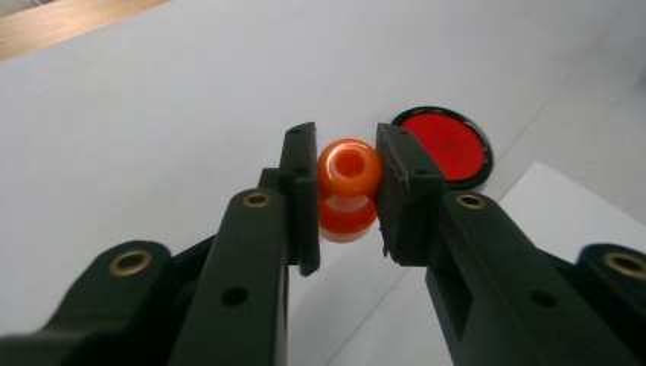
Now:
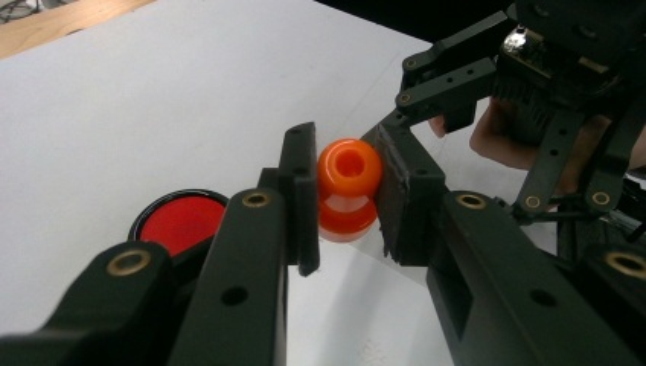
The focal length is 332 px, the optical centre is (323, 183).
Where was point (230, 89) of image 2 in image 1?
[447, 23]
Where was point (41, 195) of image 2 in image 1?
[300, 90]
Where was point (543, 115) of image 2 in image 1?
out of view
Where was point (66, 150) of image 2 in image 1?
[311, 56]
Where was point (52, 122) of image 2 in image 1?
[296, 31]
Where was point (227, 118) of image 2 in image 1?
[448, 50]
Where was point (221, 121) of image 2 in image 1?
[443, 52]
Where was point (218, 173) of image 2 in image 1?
[449, 99]
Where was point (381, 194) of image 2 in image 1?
on the gripper
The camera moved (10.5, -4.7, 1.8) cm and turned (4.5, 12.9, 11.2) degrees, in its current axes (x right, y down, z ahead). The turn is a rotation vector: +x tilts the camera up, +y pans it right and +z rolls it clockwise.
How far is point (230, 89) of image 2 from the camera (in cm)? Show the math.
Match in image 1: (447, 23)
Lens distortion: small
Corrected for the turn = (447, 23) rotated by (-4.5, -12.9, -11.2) degrees = (337, 48)
Parallax in x = 337 - 230 = 107 px
Pixels from centre = 337 - 323 = 14 px
Depth = (focal length * move right - pixels from centre * move ahead) / parallax = (332 * 10.5 - 14 * 1.8) / 107 = (3486 - 25.2) / 107 = 3460.8 / 107 = 32.3 cm
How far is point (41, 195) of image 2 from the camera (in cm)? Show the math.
Match in image 1: (300, 90)
Lens distortion: small
Corrected for the turn = (300, 90) rotated by (-4.5, -12.9, -11.2) degrees = (208, 128)
Parallax in x = 208 - 41 = 167 px
Pixels from centre = 208 - 323 = -115 px
Depth = (focal length * move right - pixels from centre * move ahead) / parallax = (332 * 10.5 - (-115) * 1.8) / 167 = (3486 - (-207)) / 167 = 3693 / 167 = 22.1 cm
